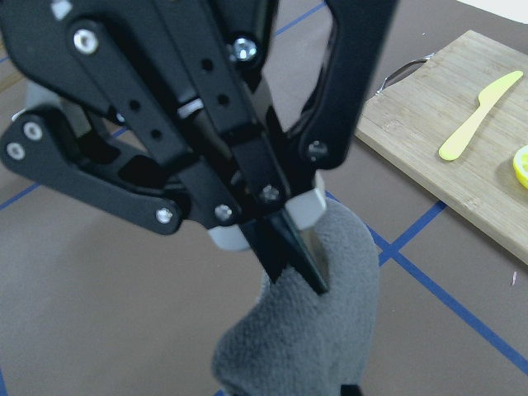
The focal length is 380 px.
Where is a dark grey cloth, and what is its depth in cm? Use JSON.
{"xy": [301, 344], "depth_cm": 14.3}
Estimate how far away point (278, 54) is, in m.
0.609
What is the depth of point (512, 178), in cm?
39.4
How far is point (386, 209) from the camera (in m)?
0.418
